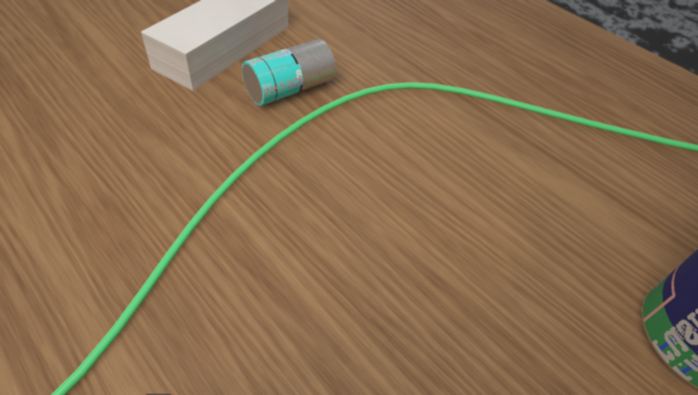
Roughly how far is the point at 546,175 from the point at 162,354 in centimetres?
21.2

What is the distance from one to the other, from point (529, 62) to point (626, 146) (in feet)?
0.30

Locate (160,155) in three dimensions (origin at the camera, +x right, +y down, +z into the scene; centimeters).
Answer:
(-9.9, -2.2, 25.1)

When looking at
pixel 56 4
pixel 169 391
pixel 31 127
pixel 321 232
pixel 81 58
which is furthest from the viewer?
pixel 56 4

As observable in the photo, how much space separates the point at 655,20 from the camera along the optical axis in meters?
1.74

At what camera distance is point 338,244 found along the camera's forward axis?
0.22 meters

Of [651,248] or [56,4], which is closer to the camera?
[651,248]

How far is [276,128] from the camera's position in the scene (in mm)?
272

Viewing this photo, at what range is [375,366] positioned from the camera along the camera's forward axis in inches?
7.39

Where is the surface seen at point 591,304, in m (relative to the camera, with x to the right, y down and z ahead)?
(0.109, 0.048, 0.214)

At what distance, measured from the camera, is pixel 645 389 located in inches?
7.51

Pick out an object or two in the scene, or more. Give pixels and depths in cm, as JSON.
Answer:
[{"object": "block", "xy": [211, 37], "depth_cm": 28.1}, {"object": "battery", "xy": [288, 72], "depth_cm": 27.2}]

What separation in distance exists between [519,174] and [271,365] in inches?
6.57

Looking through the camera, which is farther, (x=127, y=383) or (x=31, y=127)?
(x=31, y=127)

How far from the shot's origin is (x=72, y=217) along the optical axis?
221 mm

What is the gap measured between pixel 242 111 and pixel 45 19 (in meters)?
0.17

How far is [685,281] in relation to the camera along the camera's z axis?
18.4 cm

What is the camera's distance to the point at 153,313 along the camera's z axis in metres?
0.19
